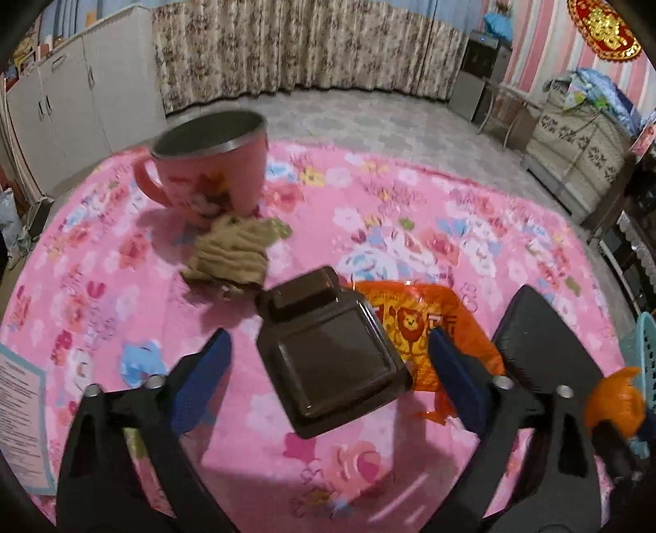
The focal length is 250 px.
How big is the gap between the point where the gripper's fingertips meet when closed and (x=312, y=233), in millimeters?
71

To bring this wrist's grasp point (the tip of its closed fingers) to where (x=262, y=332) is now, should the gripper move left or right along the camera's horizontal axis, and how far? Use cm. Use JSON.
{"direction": "left", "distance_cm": 3.2}

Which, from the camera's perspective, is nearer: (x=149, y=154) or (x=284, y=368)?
(x=284, y=368)

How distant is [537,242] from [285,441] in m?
0.289

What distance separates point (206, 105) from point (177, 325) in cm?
207.2

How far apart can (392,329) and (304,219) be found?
0.327ft

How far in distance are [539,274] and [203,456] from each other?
287 millimetres

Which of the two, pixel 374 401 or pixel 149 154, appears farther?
pixel 149 154

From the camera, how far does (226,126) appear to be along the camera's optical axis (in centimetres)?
15.3

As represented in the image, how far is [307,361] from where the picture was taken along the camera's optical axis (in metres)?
0.106

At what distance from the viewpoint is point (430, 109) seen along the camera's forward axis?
194.0 centimetres

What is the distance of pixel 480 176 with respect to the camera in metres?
1.255

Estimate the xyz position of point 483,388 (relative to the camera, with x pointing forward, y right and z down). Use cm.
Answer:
(6.5, 5.2, 4.2)

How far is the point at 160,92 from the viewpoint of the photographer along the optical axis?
4.036ft

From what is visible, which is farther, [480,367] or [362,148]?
[362,148]

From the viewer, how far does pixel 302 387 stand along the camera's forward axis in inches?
3.92

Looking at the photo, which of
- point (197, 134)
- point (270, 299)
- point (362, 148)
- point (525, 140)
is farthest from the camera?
point (525, 140)

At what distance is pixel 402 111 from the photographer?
5.732 feet

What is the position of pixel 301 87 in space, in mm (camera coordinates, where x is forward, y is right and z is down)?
(1870, -243, -1554)

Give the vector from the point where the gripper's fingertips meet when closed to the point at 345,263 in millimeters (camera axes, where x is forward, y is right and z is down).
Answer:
(32, 11, -33)

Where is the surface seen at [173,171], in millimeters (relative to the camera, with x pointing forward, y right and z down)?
(118, -88, -50)

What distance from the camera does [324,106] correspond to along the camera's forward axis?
1.587m

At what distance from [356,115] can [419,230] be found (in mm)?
1670

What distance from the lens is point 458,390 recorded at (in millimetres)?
76

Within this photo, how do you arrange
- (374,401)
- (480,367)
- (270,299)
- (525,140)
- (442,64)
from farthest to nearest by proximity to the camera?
(442,64) > (525,140) > (270,299) > (374,401) > (480,367)

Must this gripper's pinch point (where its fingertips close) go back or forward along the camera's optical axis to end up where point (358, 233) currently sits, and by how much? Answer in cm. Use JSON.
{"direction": "forward", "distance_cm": 4.8}

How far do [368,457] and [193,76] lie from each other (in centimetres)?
215.7
